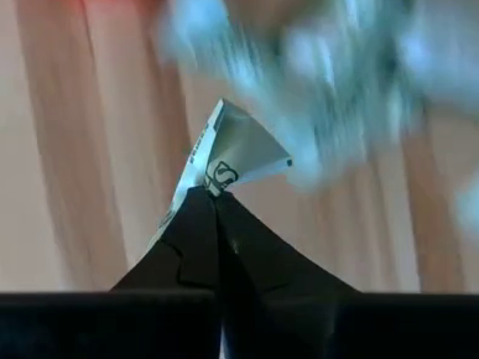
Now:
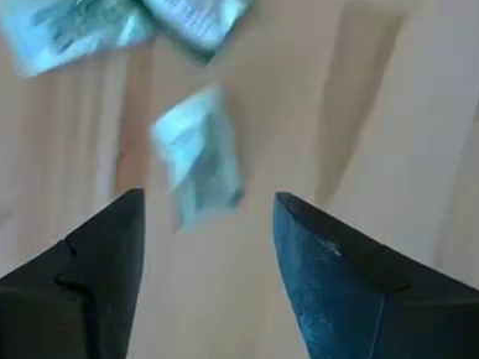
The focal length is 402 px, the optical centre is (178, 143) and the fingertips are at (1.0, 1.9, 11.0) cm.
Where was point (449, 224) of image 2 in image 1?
out of view
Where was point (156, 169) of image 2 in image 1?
[476, 264]
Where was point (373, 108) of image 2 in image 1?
out of view
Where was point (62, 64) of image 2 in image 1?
[333, 178]
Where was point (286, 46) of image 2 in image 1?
out of view
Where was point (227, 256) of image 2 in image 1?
out of view
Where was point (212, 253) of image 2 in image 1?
out of view
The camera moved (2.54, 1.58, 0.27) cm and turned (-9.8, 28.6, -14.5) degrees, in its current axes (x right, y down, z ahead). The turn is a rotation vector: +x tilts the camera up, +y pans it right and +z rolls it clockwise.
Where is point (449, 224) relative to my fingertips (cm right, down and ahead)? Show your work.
In image 1: out of view, so can't triangulate
Depth by eye: about 21.5 cm
Right of the camera: about 14.7 cm
Down from the camera: about 4.4 cm
From the fingertips = (right, down, depth) - fingertips = (14.7, 4.4, 21.5) - (1.0, 1.9, 11.0) = (13.7, 2.5, 10.5) cm
Is that point where the fingertips would close? no
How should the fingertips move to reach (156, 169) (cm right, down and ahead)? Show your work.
In image 1: (476, 264)
Lens distortion: small
Without the rotation = (476, 264) rotated by (9.8, -28.6, 14.5) degrees = (208, 210)
Parallax in x = 208 - 156 = 52 px
Pixels from centre = 208 - 178 = 30 px
Depth = (focal length * move right - pixels from centre * move ahead) / parallax = (402 * 2.54 - 30 * 0.27) / 52 = (1021.08 - 8.1) / 52 = 1012.98 / 52 = 19.5 cm
Right of the camera = (x - centre x) * depth / focal length = (156 - 178) * 19.5 / 402 = -1.1 cm
Down from the camera = (y - centre y) * depth / focal length = (169 - 143) * 19.5 / 402 = 1.3 cm
From the fingertips = (right, down, depth) - fingertips = (-1.1, 1.3, 19.5) - (1.0, 1.9, 11.0) = (-2.1, -0.6, 8.5) cm
Is that point where the fingertips would close? no
